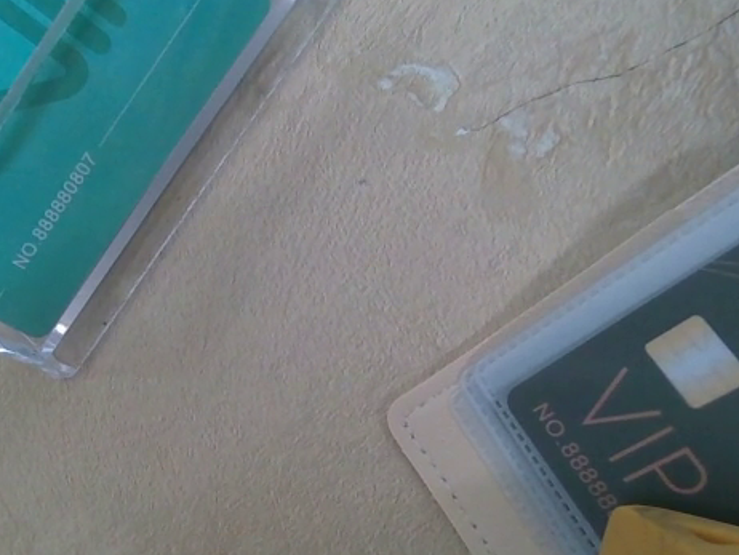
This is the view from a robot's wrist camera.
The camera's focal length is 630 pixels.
Suppose a robot labels objects in order along a horizontal pass, and the teal plastic card at (96, 111) gets a later label than the dark card marked VIP at (648, 399). Did it start at the left or right?
right
If you flipped this picture across its horizontal axis, on which side of the teal plastic card at (96, 111) would the dark card marked VIP at (648, 399) be: left or right?
right
If this photo were rotated 180 degrees, which would then sit nearer the top edge, the teal plastic card at (96, 111) or the dark card marked VIP at (648, 399)?
the dark card marked VIP
Sorting by position in the frame with the highest in the image listed first, which of the dark card marked VIP at (648, 399) or the teal plastic card at (96, 111) comes first?
the teal plastic card
